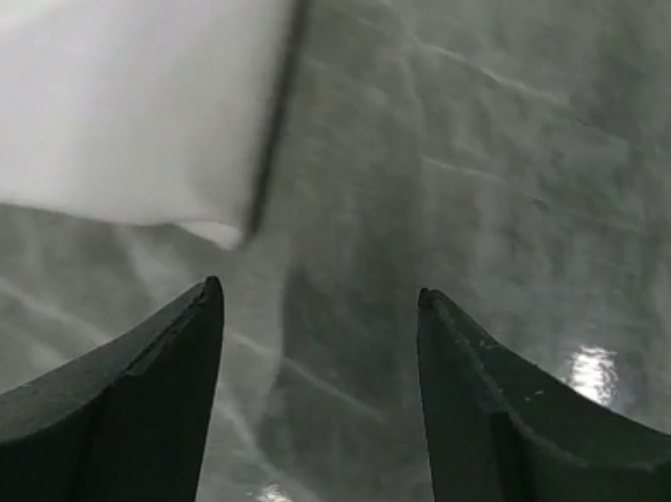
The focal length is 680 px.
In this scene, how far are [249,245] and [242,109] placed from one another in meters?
0.04

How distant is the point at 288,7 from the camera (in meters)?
0.20

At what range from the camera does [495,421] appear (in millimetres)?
79

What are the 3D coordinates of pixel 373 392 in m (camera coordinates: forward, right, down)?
(0.196, 0.011, 0.041)

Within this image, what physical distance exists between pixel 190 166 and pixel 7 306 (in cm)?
7.6

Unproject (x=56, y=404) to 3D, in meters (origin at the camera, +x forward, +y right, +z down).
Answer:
(0.083, -0.034, 0.019)

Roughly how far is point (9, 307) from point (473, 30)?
16.6 centimetres

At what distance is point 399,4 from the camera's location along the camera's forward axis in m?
0.20

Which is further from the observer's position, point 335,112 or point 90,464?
point 335,112

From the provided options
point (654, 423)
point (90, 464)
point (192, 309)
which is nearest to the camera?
point (90, 464)

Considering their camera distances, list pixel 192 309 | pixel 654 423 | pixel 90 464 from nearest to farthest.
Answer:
pixel 90 464, pixel 192 309, pixel 654 423

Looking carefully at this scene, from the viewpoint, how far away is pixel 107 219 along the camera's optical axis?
7.57 inches

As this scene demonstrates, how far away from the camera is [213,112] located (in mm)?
192

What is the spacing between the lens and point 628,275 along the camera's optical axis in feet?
0.62

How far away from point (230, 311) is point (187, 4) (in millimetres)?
90

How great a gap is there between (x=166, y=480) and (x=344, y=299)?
0.319ft

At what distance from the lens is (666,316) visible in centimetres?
18.7

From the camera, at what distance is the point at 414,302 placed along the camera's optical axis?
196 millimetres

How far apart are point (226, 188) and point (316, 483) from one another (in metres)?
0.09

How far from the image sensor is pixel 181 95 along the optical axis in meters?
0.19

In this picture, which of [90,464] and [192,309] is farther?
[192,309]

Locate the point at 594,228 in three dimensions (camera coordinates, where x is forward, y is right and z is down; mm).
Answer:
(191, 74, -6)
